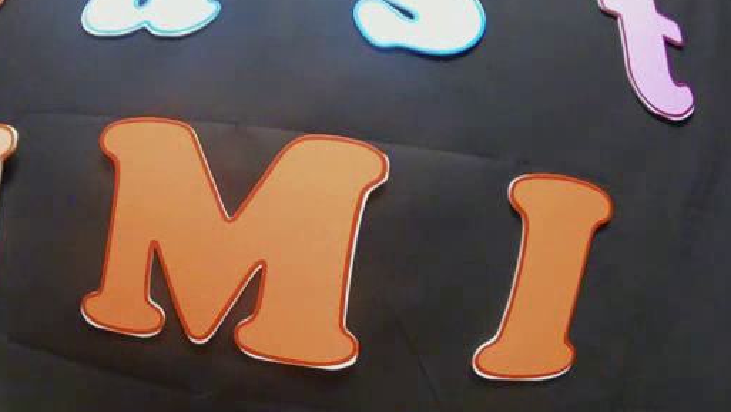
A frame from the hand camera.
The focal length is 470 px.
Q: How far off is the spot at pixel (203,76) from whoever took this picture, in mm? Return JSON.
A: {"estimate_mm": 515}
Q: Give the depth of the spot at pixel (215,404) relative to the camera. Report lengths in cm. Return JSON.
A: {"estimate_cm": 51.1}
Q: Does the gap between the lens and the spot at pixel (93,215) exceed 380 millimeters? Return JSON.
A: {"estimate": true}
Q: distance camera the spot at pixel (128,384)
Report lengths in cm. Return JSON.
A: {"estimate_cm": 49.8}
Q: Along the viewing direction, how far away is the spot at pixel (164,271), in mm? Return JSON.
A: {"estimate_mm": 492}
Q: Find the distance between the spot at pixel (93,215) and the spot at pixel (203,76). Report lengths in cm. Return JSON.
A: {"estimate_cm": 24.1}
